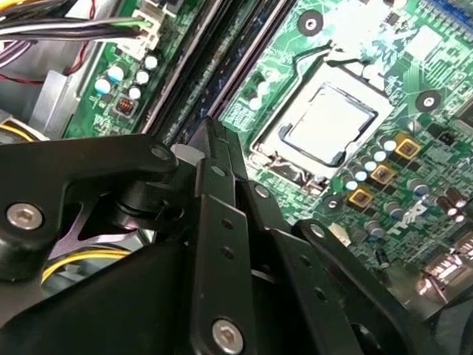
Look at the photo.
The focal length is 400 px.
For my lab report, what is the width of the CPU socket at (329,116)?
6.6 centimeters
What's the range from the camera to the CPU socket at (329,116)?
20.3 centimeters
